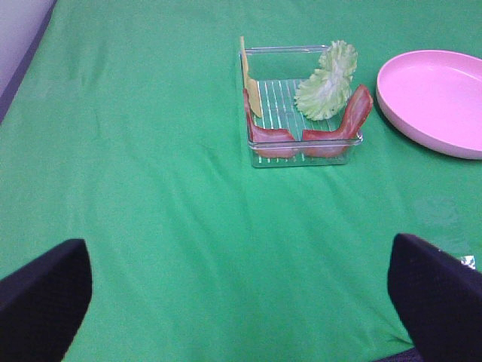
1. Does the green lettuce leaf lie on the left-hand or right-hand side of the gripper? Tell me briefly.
It's right for the green lettuce leaf.
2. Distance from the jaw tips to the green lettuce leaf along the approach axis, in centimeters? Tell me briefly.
40.1 centimetres ahead.
